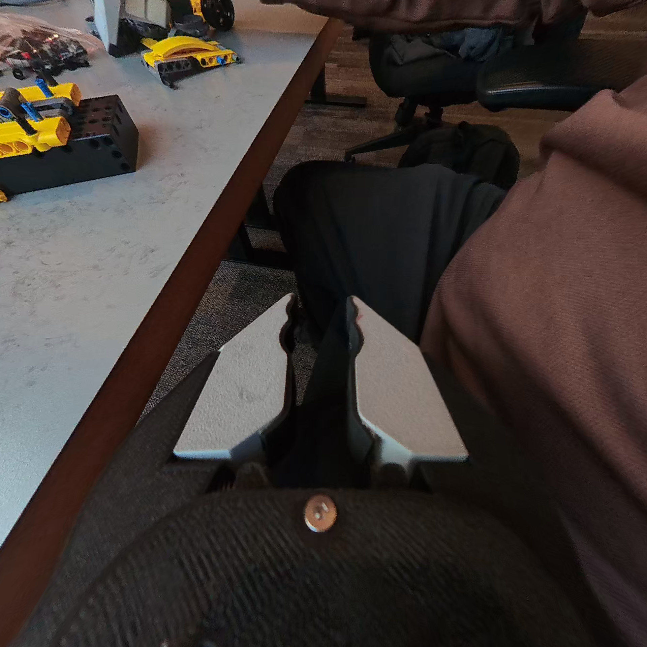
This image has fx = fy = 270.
Which sits further from the lens, the brown sleeve seen at (542, 315) or point (367, 66)?
=> point (367, 66)
What's the depth of point (234, 390) in this frame?
=> 7.9 cm
Tell me how far into the scene point (574, 476) sits, measured from the camera.
=> 11.0 cm
Camera distance of point (598, 244)?
=> 11.2 cm
Range to point (296, 363)?
=> 84.0 cm
Pick the farther one: point (218, 47) or point (18, 449).
=> point (218, 47)
